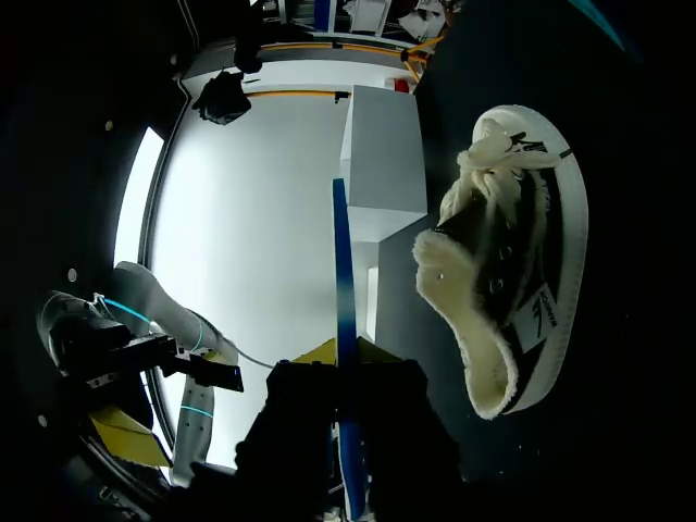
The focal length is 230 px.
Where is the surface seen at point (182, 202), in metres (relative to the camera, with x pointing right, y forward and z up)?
(-1.439, 1.563, 0.480)

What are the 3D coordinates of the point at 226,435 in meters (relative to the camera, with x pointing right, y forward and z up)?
(-1.165, 1.464, -1.697)

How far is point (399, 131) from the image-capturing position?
392mm

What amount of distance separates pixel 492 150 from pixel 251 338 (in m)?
1.79

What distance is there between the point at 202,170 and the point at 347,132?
1686 mm

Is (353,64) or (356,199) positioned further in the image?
(353,64)

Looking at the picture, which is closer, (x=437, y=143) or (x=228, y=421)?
(x=437, y=143)

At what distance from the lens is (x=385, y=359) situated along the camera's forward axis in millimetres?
83

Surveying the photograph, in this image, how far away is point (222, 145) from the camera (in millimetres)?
1627

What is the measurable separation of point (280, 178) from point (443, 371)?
170.8 cm

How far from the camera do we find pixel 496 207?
10.6 cm

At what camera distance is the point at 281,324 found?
158.1 centimetres

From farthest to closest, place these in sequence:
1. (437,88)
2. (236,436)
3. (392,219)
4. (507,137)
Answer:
1. (236,436)
2. (392,219)
3. (437,88)
4. (507,137)

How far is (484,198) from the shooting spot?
0.12m

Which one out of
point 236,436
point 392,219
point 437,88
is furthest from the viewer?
point 236,436

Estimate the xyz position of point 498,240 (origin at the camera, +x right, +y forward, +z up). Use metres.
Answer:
(0.080, 0.103, 0.009)

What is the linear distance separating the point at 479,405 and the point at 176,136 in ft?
8.91

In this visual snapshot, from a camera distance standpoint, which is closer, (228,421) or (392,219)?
(392,219)

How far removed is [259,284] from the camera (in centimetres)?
158.5

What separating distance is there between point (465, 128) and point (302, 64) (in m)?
2.14

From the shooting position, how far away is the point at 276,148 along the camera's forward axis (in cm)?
166.7

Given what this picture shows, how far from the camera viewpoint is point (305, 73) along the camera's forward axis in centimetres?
164.8

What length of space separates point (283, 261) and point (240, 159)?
947 mm
